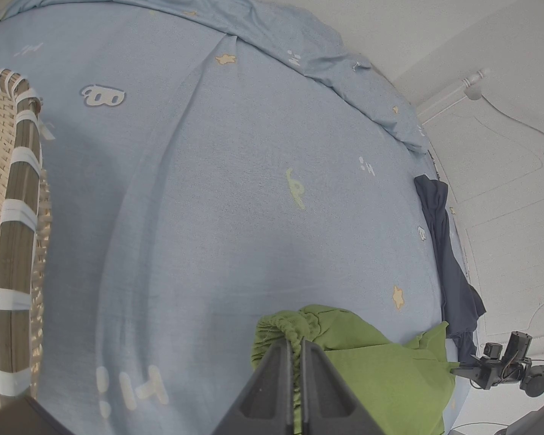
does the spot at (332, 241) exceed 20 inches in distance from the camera no
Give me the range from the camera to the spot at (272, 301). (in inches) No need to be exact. 6 inches
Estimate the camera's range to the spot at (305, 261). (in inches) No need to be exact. 7 inches
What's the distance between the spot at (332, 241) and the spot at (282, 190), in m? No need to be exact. 0.08 metres
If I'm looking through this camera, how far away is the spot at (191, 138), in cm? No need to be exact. 18 centimetres
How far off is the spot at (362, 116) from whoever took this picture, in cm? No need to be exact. 47 centimetres
